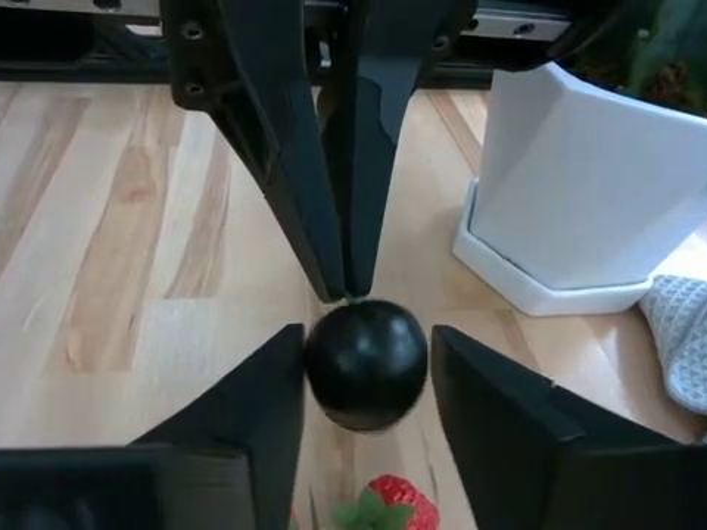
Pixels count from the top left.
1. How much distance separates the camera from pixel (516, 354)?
27.3 cm
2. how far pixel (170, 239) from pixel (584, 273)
25.4 cm
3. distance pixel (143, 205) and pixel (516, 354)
26.4 cm
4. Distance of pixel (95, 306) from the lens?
26.6 cm
